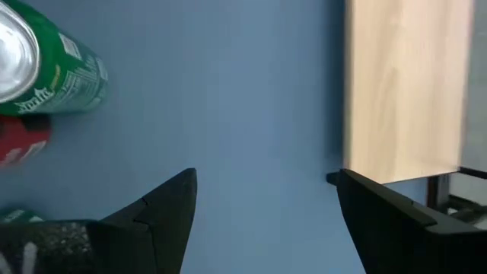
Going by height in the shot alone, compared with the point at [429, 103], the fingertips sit lower.
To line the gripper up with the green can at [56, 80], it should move 4.7 in left and 1.5 in up.
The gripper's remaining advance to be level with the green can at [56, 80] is 1.8 in.
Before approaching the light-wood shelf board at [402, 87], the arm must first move 7.4 in right and 0.3 in up.
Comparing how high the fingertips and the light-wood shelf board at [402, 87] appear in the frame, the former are lower.
